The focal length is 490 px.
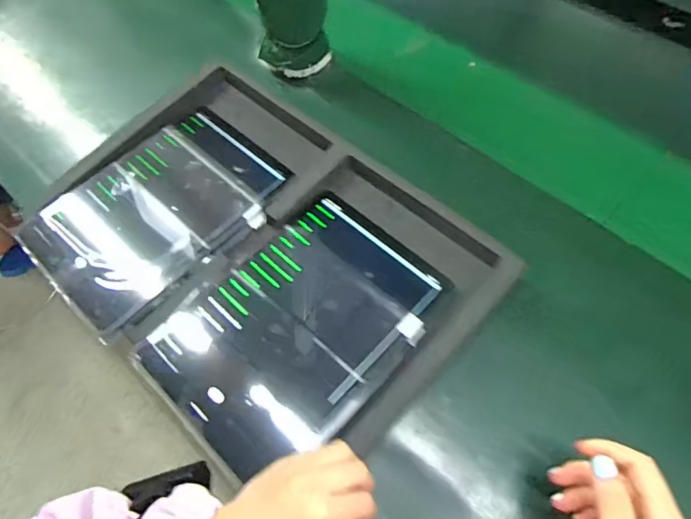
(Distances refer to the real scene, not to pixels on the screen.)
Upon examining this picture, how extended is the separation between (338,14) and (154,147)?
0.867 feet

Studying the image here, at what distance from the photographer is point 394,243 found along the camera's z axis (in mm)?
483

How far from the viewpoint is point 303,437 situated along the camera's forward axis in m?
0.392

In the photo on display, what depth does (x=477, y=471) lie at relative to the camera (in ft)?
1.360

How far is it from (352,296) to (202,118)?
27.7 centimetres

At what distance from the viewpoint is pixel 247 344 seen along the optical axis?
0.426m

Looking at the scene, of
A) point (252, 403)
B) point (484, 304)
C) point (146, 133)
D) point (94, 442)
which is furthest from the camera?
point (94, 442)

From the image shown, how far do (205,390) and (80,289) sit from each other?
0.536 ft

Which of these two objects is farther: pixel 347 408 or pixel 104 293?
pixel 104 293

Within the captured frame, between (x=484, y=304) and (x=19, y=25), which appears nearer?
(x=484, y=304)

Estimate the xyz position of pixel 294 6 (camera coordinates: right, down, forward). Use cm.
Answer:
(-5.4, -26.4, 50.5)

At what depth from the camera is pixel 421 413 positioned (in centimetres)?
42.4

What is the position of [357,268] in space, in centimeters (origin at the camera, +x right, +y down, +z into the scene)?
(1.1, 0.9, 47.0)

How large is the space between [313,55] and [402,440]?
43.6 cm

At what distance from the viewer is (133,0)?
2.775ft

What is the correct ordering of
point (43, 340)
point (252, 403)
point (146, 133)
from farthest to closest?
point (43, 340) > point (146, 133) > point (252, 403)

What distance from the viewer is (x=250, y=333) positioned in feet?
1.414

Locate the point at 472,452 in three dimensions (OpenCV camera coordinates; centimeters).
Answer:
(10.6, 16.3, 41.9)

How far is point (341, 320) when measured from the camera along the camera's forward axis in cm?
44.4

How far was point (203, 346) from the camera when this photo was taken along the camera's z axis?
16.73 inches

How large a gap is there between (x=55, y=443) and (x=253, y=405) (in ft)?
3.441

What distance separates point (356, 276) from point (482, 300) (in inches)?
4.53

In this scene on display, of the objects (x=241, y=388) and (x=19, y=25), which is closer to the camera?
(x=241, y=388)
